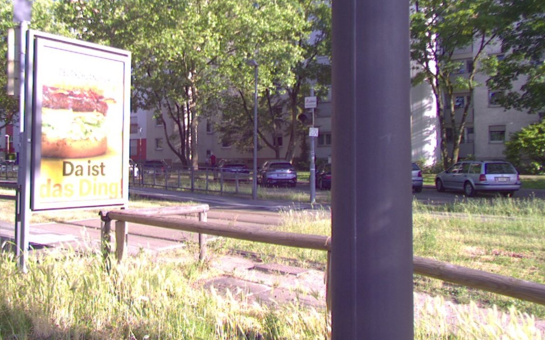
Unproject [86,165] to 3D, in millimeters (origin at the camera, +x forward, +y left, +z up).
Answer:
(5505, 2188, 46)

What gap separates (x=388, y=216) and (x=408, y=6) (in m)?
10.1

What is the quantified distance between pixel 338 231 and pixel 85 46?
5.51 m

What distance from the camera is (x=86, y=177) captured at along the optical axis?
5536mm

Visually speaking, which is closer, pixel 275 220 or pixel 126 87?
pixel 126 87

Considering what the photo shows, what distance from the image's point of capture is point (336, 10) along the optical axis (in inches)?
83.8

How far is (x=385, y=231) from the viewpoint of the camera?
9.16 metres

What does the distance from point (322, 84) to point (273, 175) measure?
643 inches

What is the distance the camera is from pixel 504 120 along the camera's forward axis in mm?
40831

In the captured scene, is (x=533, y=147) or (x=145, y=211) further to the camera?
(x=533, y=147)

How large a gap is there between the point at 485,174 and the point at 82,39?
1845cm

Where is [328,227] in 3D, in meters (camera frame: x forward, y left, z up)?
(9.14, -0.97, -1.01)

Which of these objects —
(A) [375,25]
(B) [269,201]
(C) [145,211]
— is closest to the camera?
(A) [375,25]

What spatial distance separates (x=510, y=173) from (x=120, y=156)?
18.4 metres

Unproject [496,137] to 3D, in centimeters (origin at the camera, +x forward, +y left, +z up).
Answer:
(4140, -1714, 257)

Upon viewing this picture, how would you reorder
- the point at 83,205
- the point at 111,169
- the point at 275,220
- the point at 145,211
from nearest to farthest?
the point at 145,211 < the point at 83,205 < the point at 111,169 < the point at 275,220

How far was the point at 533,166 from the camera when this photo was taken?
35510mm

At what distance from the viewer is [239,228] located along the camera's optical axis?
32.1ft

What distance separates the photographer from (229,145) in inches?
1897

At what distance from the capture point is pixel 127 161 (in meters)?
6.03

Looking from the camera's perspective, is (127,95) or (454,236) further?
(454,236)

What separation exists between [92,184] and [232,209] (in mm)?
8533

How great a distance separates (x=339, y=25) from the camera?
214 centimetres
